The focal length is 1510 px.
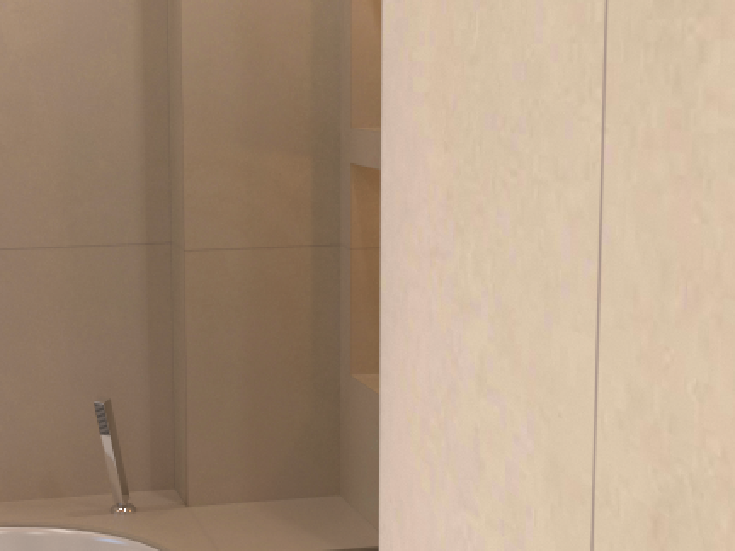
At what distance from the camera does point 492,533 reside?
54 centimetres

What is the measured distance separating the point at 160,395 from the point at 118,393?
0.10 metres

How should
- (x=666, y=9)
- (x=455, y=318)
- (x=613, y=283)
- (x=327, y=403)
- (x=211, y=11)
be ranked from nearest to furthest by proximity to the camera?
(x=666, y=9)
(x=613, y=283)
(x=455, y=318)
(x=211, y=11)
(x=327, y=403)

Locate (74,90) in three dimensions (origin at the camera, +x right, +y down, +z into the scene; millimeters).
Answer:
(-672, -423, 3415)

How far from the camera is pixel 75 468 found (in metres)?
3.54

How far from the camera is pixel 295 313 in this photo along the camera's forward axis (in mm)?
3495

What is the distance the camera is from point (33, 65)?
3377 mm

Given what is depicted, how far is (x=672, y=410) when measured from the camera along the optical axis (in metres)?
0.42

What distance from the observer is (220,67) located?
11.0 feet

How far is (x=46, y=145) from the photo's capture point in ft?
11.2

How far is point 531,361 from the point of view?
50 centimetres

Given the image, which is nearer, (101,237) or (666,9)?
(666,9)

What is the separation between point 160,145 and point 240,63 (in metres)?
0.29

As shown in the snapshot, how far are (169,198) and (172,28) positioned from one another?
0.40 m

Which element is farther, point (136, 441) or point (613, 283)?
point (136, 441)

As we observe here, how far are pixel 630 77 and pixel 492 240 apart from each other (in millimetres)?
112

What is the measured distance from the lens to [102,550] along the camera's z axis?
10.8 feet

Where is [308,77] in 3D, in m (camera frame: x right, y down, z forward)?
(-0.13, -0.45, 3.43)

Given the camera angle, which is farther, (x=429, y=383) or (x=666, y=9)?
(x=429, y=383)

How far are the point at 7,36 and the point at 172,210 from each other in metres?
0.55

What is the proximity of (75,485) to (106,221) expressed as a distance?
634mm

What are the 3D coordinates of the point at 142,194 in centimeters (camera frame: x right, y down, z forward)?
(-53, -19, 350)

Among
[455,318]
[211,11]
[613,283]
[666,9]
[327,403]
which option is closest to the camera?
[666,9]
